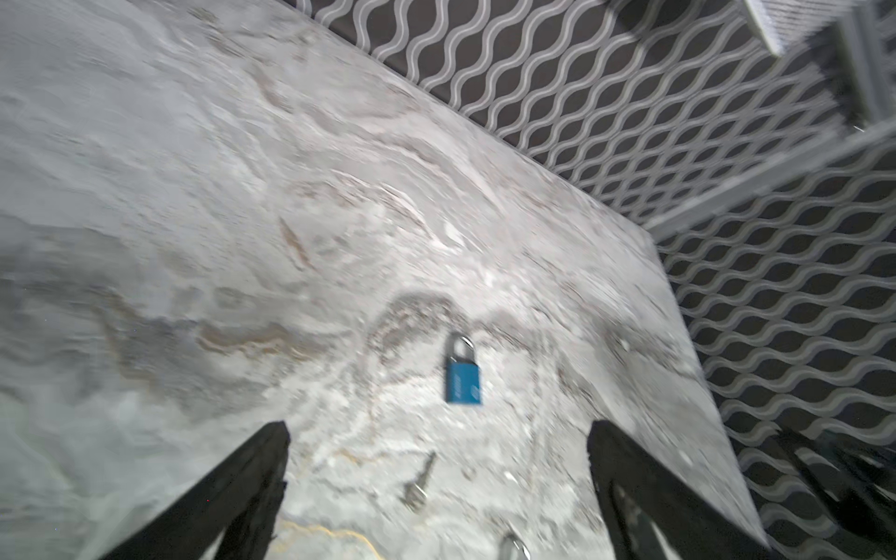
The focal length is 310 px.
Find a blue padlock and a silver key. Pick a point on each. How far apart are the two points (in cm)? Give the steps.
Blue padlock: pixel (462, 376), depth: about 29.6 cm
Silver key: pixel (415, 488), depth: about 24.7 cm
Offset across the image: about 7.7 cm
Depth offset = 29.6 - 24.7 = 4.9 cm
Distance = sqrt(offset across the image^2 + depth offset^2) = sqrt(7.7^2 + 4.9^2) = 9.1 cm
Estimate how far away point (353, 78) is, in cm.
39.4
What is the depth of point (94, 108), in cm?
22.4
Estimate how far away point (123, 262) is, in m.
0.200
